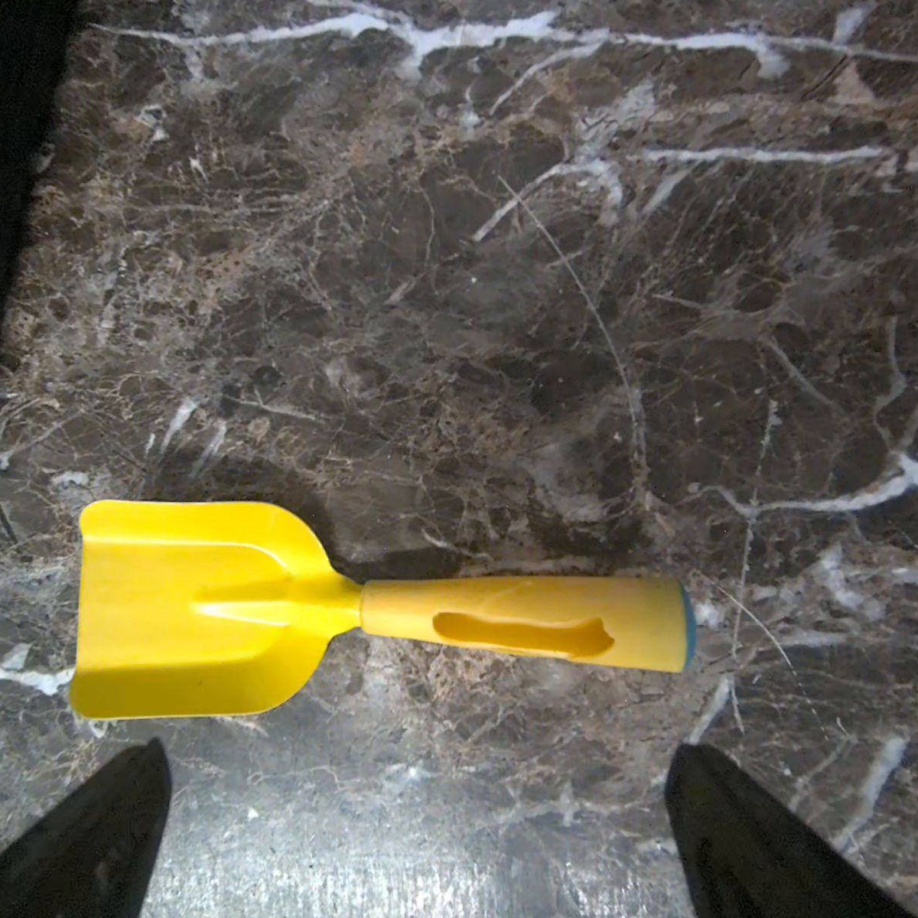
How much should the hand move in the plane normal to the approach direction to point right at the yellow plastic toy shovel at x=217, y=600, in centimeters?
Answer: 7.2 cm to the left; 3.5 cm down
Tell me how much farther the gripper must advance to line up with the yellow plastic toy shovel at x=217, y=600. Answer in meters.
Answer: 0.085 m
